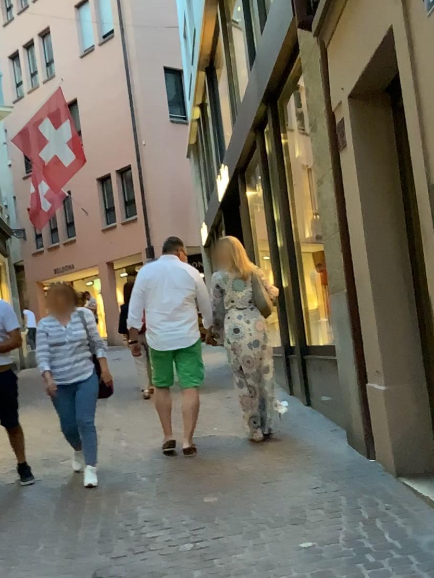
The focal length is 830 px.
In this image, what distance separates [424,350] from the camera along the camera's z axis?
4.63 m

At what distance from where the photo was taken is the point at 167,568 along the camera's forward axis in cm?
388

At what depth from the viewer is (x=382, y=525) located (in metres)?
4.02

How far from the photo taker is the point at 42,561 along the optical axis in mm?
4240

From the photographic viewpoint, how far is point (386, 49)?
4.20m

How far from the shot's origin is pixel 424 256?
3.81 metres

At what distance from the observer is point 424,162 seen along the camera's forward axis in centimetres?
364

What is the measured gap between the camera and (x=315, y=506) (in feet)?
14.9
